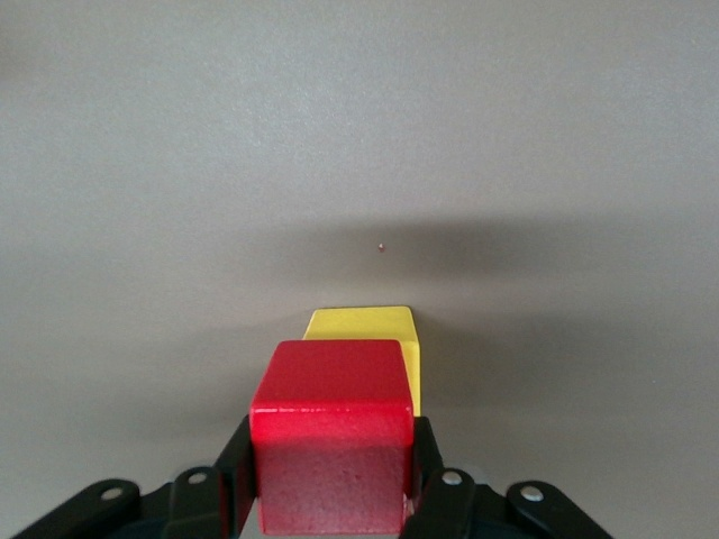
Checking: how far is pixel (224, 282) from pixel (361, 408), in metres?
They're about 0.122 metres apart.
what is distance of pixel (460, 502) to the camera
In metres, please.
Around 0.104 metres.
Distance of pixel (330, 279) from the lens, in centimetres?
About 22.0 centimetres.
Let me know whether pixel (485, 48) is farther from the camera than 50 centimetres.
no
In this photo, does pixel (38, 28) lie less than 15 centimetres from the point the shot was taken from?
no
